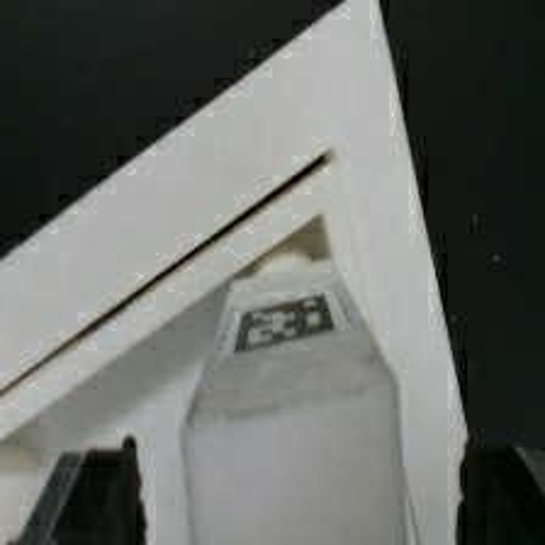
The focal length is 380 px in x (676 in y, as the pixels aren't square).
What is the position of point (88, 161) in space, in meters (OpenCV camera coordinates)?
(-0.067, -0.022, 0.139)

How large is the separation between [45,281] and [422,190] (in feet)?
0.41

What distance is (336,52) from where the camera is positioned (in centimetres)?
10.9

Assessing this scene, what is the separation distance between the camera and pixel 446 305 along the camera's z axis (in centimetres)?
14.3

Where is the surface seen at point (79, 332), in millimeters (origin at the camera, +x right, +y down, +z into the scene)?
(-60, 11, 117)

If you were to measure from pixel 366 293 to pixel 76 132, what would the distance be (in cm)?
10.6

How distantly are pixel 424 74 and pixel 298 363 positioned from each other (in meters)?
0.10

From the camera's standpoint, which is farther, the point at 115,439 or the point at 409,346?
the point at 115,439

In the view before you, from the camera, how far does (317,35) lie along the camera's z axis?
0.357 ft

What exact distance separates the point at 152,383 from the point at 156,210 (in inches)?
1.90

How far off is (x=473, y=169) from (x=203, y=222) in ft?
0.32

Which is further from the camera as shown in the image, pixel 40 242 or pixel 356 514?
pixel 40 242

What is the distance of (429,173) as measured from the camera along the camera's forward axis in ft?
0.46

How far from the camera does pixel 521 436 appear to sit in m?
0.15

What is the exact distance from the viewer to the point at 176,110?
0.451 feet

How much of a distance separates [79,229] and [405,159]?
0.10 meters

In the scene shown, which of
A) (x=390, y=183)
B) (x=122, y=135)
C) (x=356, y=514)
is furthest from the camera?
(x=122, y=135)

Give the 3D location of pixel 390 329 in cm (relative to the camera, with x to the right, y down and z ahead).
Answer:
(3.4, 1.0, 11.4)

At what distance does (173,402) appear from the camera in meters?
0.15

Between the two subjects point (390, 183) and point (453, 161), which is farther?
point (453, 161)

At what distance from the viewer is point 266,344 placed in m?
0.07

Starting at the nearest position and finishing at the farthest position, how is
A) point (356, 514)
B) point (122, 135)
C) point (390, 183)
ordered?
point (356, 514) < point (390, 183) < point (122, 135)

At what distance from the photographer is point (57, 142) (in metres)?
0.14
